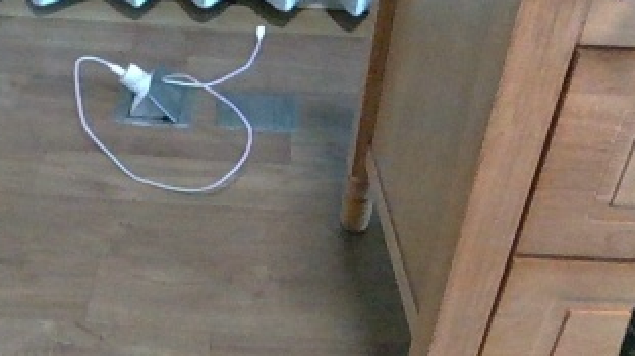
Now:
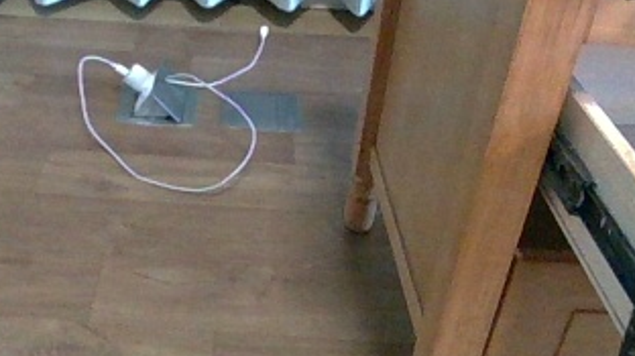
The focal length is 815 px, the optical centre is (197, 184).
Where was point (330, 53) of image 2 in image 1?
[326, 53]
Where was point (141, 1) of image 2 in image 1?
[137, 1]
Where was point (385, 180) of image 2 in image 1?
[381, 180]
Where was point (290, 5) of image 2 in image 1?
[286, 5]
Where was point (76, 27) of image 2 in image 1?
[73, 27]
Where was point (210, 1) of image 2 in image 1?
[207, 1]
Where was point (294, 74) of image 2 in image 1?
[290, 74]
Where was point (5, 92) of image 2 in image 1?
[1, 93]
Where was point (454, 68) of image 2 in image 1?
[449, 68]
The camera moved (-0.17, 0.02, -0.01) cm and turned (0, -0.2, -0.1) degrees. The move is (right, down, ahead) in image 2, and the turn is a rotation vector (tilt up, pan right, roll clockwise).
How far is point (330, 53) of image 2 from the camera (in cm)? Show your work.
Match in image 1: (326, 53)
Lens distortion: small
Without the rotation = (326, 53) rotated by (0, 0.2, 0.1) degrees = (329, 53)
Parallax in x = 329 - 330 = -1 px, too small to triangulate
Estimated depth ≈ 147.3 cm
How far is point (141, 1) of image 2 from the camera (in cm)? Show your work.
Match in image 1: (137, 1)
Lens distortion: small
Without the rotation = (137, 1) rotated by (0, 0.2, 0.1) degrees = (140, 1)
Parallax in x = 140 - 141 = -1 px, too small to triangulate
Estimated depth ≈ 154.9 cm
